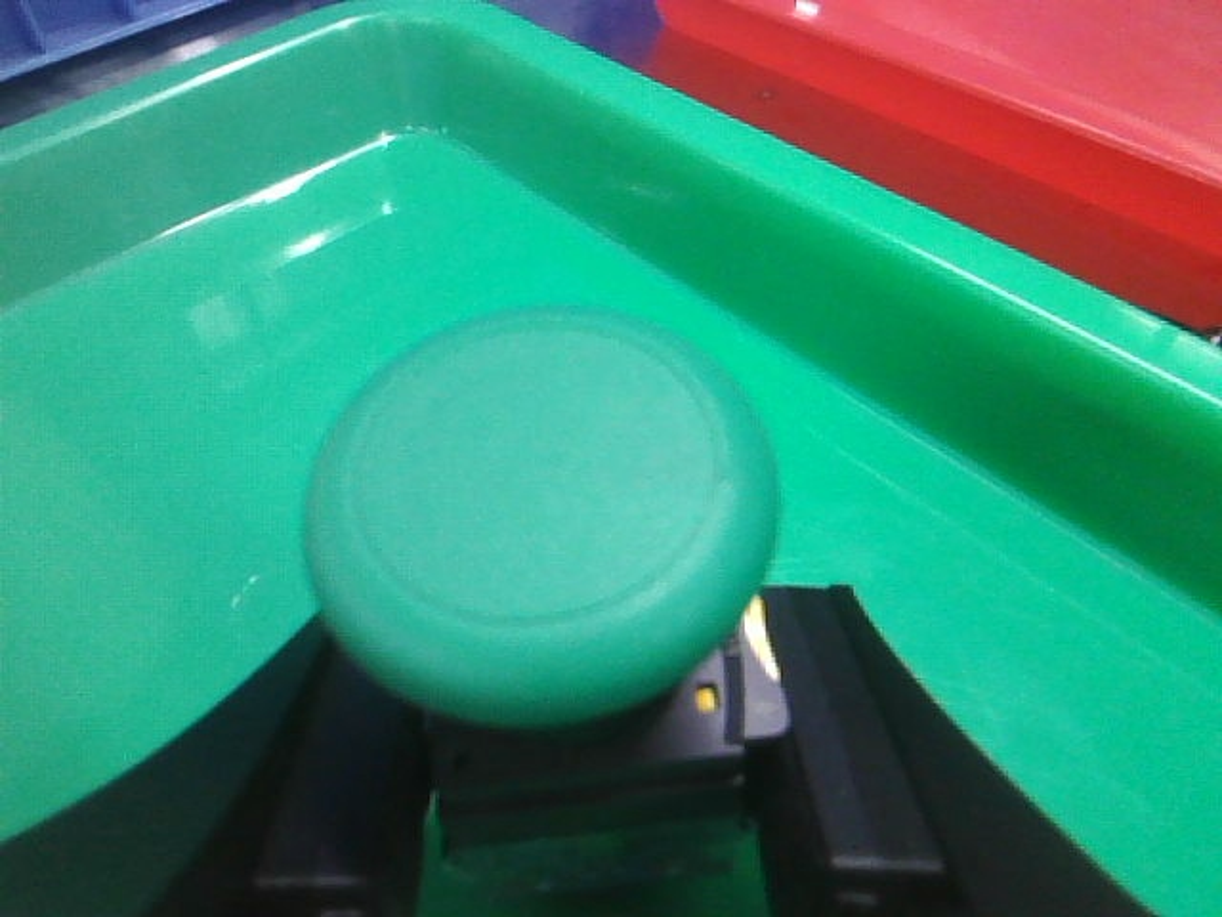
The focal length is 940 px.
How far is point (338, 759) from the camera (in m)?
0.085
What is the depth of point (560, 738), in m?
0.084
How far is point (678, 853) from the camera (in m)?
0.107
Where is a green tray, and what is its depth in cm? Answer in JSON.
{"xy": [239, 228], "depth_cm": 23.7}
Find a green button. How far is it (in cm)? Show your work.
Position in the image: (541, 535)
Endpoints: (310, 518), (776, 518)
Apparent size = 776 - 310 = 466 px
Real size ~ 3.5 cm
Depth = focal length * real size / apparent size = 940 * 3.5 / 466 = 7.1 cm
